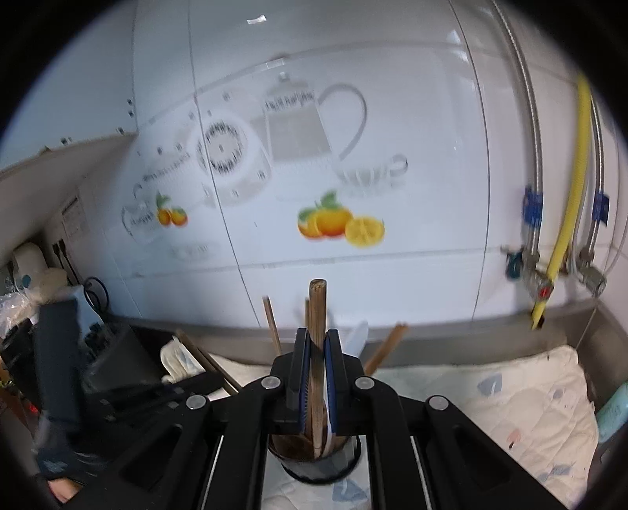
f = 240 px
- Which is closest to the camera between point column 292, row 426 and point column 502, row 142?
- Point column 292, row 426.
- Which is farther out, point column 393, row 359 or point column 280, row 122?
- Point column 393, row 359.
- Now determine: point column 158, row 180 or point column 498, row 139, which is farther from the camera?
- Point column 158, row 180.
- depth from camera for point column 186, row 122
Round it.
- 24 centimeters.
